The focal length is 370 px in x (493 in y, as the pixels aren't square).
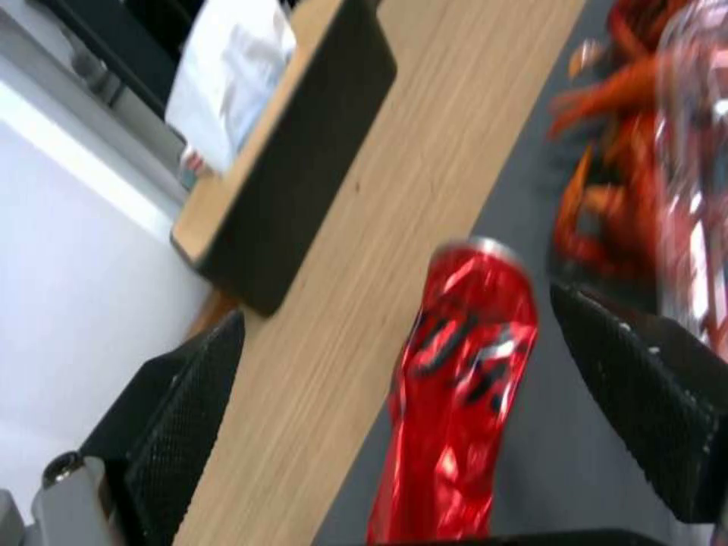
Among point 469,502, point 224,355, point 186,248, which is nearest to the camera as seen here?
point 224,355

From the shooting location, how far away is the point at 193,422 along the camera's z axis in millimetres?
86

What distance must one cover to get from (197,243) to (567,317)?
305 mm

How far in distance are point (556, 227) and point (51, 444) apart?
0.463 m

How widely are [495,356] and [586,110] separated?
0.479 feet

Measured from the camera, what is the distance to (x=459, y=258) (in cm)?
19.8

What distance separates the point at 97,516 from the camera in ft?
0.198

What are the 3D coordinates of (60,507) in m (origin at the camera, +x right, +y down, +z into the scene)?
(-0.050, 0.029, 0.060)

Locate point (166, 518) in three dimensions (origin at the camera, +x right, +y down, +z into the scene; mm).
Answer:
(-41, 38, 76)

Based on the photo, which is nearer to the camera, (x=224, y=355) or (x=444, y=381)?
(x=224, y=355)

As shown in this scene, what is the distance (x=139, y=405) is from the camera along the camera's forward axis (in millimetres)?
78

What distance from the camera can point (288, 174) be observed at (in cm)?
34.1

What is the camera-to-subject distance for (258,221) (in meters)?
0.341

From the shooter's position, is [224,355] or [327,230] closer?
[224,355]

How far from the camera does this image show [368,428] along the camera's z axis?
25.8cm

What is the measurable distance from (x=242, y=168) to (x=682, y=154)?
0.305 metres

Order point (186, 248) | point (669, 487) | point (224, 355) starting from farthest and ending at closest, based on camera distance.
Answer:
point (186, 248) → point (224, 355) → point (669, 487)

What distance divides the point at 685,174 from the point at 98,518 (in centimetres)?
21.7

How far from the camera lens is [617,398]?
0.089 m

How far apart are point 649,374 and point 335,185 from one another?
31.7 cm

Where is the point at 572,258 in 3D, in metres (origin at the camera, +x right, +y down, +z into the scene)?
(0.120, -0.008, 0.210)

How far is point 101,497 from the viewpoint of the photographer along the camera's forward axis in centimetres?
6.3

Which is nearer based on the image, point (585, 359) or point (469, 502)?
point (585, 359)
